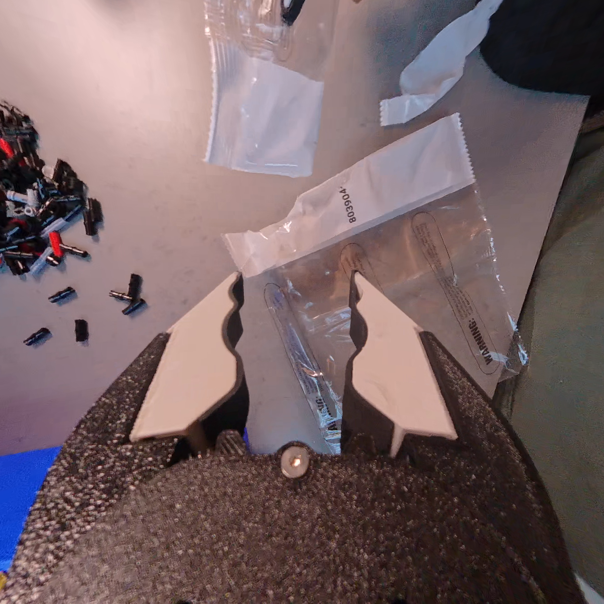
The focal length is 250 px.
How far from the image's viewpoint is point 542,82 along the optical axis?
7.09 inches

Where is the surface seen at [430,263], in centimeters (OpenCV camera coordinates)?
(10.0, -3.0, 19.7)

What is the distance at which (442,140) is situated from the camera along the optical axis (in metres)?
0.187

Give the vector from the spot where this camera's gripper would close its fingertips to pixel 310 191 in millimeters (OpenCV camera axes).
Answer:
(7, -66, 33)

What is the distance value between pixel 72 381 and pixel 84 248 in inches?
3.88

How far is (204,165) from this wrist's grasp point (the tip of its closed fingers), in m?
0.111

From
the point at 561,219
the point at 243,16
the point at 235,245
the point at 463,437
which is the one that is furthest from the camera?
the point at 561,219

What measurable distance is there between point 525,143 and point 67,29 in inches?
12.92

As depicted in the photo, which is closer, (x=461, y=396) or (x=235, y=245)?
(x=461, y=396)

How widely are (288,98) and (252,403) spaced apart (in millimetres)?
198

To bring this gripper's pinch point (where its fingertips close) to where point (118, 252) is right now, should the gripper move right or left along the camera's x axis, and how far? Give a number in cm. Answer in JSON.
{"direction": "left", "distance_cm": 13.3}

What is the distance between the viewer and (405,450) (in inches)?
2.46

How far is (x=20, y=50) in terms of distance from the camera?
166 millimetres

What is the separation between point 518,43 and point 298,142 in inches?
6.84

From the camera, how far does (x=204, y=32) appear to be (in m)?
0.172

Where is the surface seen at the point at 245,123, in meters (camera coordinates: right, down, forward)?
(-0.027, -0.084, 0.120)

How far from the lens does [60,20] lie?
166 millimetres

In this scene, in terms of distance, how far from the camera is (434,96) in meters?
0.182

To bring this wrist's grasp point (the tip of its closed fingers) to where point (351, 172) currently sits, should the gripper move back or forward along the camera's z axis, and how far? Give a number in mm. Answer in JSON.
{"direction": "forward", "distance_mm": 31}

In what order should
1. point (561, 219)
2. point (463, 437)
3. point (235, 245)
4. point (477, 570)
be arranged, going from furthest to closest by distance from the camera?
point (561, 219), point (235, 245), point (463, 437), point (477, 570)

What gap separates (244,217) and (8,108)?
16.3 cm

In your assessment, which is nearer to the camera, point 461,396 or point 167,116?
point 461,396

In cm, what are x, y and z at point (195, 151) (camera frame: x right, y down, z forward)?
(-7.5, -10.7, 17.9)

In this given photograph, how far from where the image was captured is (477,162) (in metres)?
0.190

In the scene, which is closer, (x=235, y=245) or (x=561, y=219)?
(x=235, y=245)

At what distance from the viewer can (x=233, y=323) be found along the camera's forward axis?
10.0 centimetres

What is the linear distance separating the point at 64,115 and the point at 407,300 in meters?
0.275
